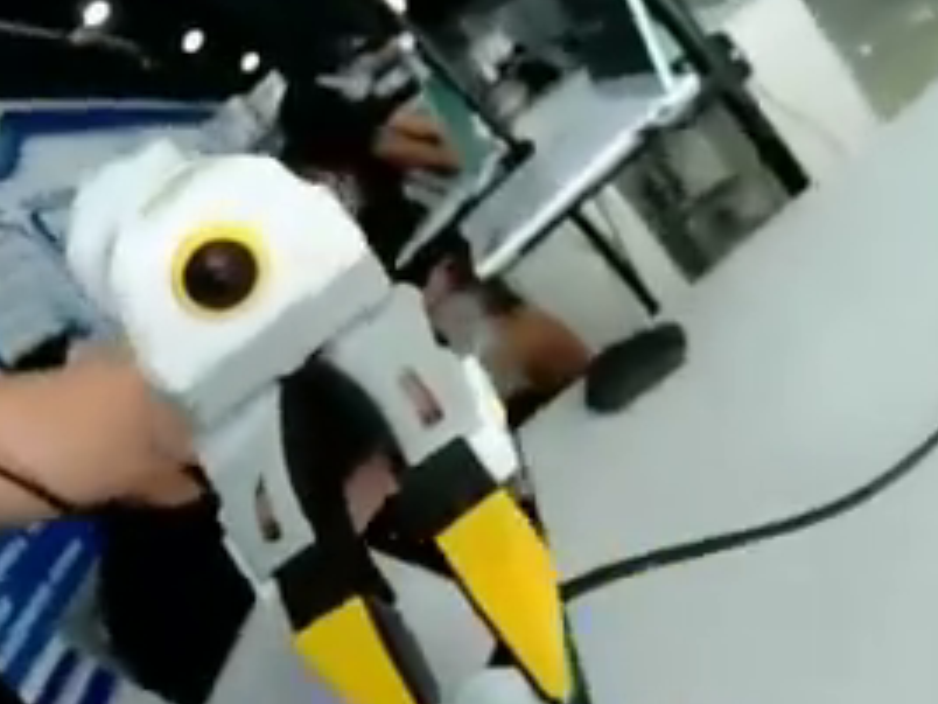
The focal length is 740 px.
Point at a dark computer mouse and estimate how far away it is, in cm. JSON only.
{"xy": [631, 369], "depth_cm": 57.2}
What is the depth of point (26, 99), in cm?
225.2
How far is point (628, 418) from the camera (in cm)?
57.1
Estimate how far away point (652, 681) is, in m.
0.35
